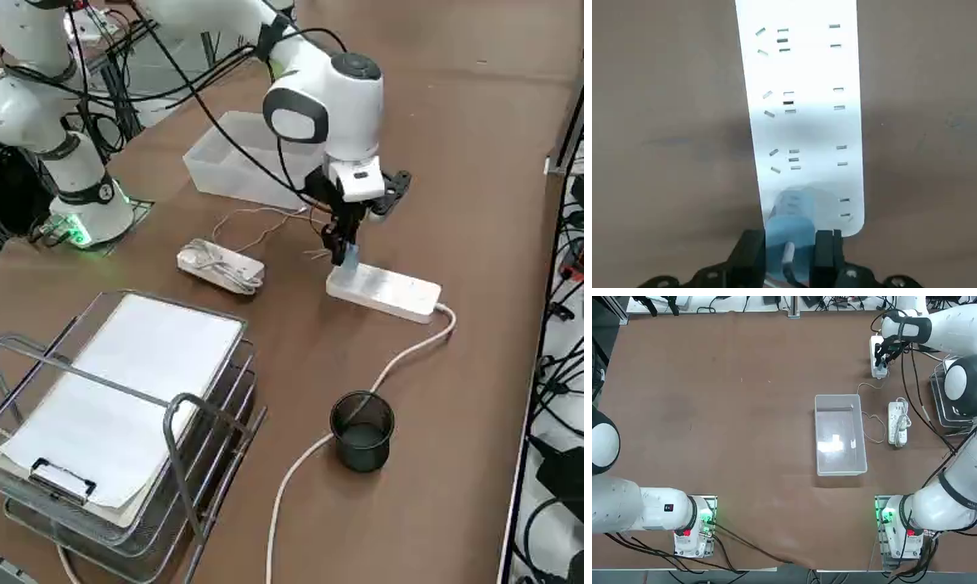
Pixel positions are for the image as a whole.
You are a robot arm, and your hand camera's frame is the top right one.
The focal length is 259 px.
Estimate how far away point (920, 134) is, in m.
0.21
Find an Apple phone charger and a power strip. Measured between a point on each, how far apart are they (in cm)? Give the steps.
Apple phone charger: pixel (790, 229), depth ~ 13.0 cm
Power strip: pixel (802, 87), depth ~ 18.0 cm
Difference in the image plane ~ 8.7 cm
Depth difference = 18.0 - 13.0 = 5.0 cm
Total distance = sqrt(difference in the image plane**2 + depth difference**2) = sqrt(8.7**2 + 5.0**2) = 10.0 cm
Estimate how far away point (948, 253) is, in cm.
24.1
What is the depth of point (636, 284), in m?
0.24
